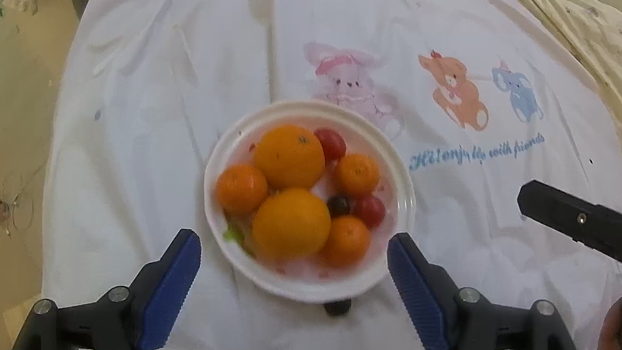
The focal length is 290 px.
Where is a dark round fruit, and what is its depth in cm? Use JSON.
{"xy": [337, 204], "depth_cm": 26.2}
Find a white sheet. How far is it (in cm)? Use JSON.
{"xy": [200, 19], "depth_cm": 35.0}
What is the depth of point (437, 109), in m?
0.339
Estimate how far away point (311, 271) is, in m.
0.239
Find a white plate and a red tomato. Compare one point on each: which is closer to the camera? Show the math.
White plate: at (303, 281), depth: about 22.8 cm
Red tomato: at (334, 148), depth: about 28.3 cm
Comparison: 22.8 < 28.3
Closer: white plate
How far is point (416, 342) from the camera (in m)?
0.216
